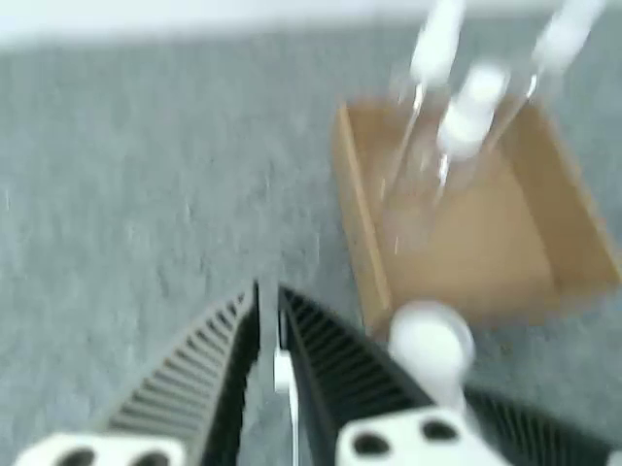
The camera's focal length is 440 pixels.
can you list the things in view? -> there's an open brown box, a few clear bottles with white tops, a round white-topped object, and black and white gripper fingers.
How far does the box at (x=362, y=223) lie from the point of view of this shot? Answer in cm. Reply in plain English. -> That's 29.4 centimetres.
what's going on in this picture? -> it's a blurry view past a black and white gripper of an open brown box with some clear, white-topped bottles in it, on a grey surface.
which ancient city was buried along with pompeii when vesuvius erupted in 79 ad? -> herculaneum
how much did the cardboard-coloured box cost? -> i can't tell the price of the box from a photo.
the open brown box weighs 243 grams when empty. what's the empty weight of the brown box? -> 243 grams
